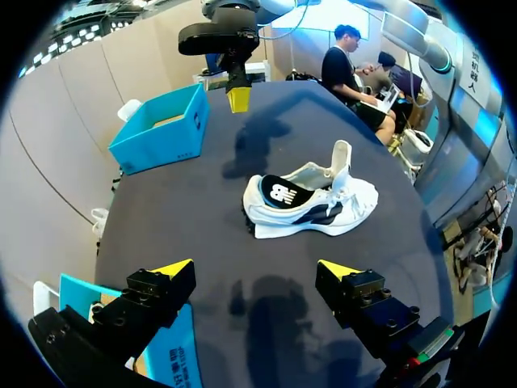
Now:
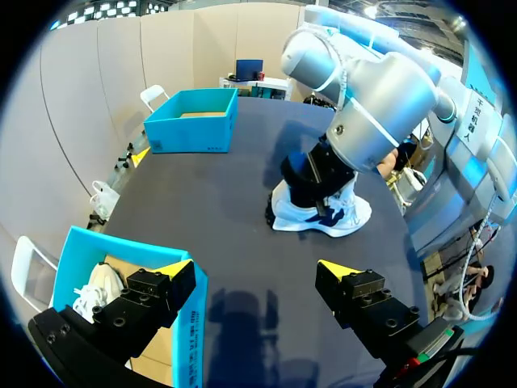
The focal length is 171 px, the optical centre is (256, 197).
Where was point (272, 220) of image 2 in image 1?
[253, 228]
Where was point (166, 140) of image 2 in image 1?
[134, 159]
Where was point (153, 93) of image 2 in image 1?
[130, 108]
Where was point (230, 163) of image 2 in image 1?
[204, 167]
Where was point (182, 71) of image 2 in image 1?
[156, 79]
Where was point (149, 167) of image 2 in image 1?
[125, 191]
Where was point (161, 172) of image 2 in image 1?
[137, 194]
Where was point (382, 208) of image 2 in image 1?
[389, 185]
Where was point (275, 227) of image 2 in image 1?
[257, 235]
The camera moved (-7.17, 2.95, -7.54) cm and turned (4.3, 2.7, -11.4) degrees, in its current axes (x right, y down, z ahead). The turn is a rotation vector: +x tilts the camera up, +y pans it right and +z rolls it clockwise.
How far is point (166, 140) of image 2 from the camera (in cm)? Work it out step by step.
Same point in image 1: (134, 159)
Lens distortion: too large to triangulate
Estimated depth: about 51.3 cm
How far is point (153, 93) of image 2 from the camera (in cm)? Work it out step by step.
Same point in image 1: (130, 108)
Lens distortion: too large to triangulate
Estimated depth: about 136.2 cm
